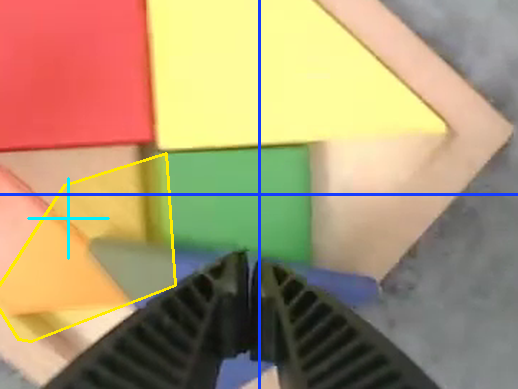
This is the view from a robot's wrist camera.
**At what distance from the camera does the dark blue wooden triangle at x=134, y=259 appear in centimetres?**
15.3 centimeters.

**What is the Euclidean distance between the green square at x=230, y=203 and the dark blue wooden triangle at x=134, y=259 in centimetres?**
Roughly 2.6 centimeters.

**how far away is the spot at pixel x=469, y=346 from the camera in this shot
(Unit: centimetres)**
The depth is 17.0 centimeters.

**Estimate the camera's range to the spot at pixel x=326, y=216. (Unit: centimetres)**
Maybe 16.1 centimeters.

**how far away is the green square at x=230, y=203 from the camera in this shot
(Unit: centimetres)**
Close to 15.8 centimeters.

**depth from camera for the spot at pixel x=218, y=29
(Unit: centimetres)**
14.8 centimeters.

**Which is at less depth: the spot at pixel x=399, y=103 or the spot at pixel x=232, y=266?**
The spot at pixel x=232, y=266 is closer to the camera.

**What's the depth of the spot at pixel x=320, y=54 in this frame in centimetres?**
It's roughly 14.8 centimeters from the lens.

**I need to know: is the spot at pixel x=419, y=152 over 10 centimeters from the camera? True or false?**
True

